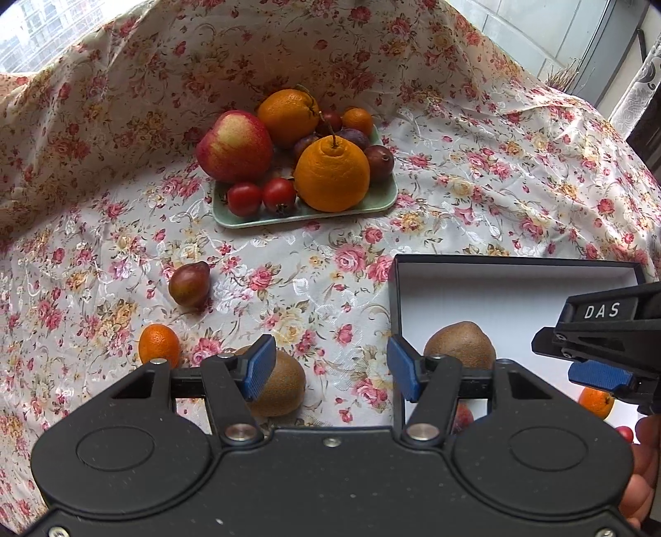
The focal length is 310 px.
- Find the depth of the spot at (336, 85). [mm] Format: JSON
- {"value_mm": 304}
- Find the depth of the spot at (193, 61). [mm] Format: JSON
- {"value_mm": 238}
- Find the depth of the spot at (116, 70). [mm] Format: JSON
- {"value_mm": 213}
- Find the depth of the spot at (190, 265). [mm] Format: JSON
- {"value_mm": 232}
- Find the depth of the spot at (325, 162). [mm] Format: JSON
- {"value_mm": 233}
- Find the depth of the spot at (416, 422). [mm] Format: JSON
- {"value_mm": 64}
